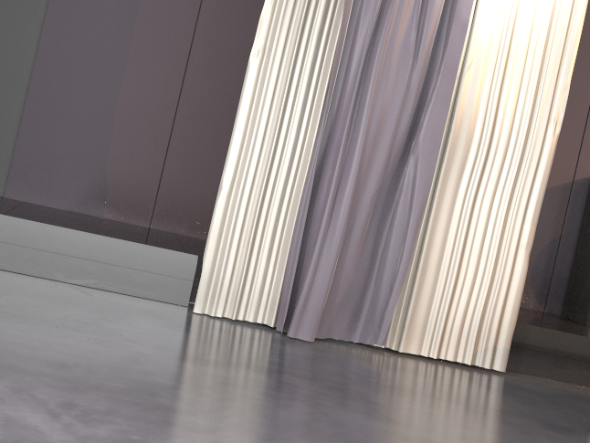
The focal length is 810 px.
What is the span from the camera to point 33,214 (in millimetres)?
4729

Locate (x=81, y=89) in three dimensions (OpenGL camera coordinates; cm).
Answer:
(-144, 89, -536)

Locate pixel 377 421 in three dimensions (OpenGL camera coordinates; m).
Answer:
(0.31, -0.76, -3.19)

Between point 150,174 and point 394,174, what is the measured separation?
1796 millimetres

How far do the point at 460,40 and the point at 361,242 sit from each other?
4.11 feet

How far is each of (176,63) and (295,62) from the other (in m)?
1.31

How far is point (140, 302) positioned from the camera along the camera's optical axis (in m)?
4.41

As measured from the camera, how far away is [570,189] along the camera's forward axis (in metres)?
6.17

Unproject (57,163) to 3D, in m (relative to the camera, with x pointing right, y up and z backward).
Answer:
(-1.60, 0.39, -5.37)

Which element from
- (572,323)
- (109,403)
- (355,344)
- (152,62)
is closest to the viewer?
(109,403)

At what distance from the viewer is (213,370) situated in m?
3.35

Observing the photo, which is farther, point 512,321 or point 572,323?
point 572,323

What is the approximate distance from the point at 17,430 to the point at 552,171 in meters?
4.84

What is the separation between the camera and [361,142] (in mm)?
4391

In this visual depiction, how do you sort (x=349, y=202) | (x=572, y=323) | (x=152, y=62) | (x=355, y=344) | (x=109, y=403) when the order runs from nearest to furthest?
(x=109, y=403)
(x=349, y=202)
(x=355, y=344)
(x=152, y=62)
(x=572, y=323)

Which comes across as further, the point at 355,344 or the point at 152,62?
the point at 152,62

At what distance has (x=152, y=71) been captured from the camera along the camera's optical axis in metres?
5.44

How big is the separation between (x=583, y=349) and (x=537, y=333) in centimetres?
32

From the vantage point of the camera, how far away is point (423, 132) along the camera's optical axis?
14.8 ft

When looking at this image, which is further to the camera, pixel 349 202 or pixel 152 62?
pixel 152 62

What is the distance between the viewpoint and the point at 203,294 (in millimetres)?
4488

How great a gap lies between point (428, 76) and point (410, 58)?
199 mm

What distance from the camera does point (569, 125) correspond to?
6.13 m
